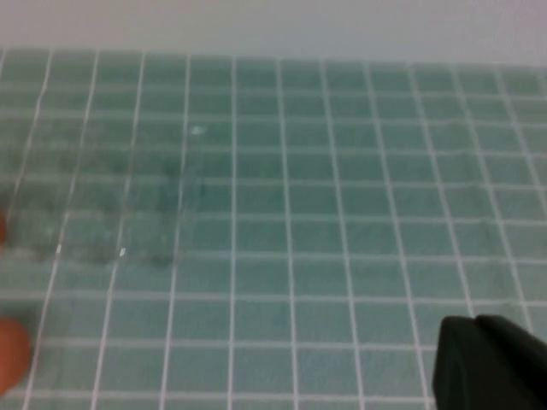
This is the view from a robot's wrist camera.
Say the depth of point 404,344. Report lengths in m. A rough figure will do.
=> 0.41 m.
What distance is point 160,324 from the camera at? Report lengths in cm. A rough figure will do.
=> 40 cm.
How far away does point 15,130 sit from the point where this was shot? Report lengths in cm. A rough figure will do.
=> 49 cm.
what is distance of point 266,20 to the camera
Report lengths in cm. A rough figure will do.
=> 51 cm.
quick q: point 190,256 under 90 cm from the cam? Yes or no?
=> Yes.
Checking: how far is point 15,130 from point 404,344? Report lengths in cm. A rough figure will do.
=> 40 cm.
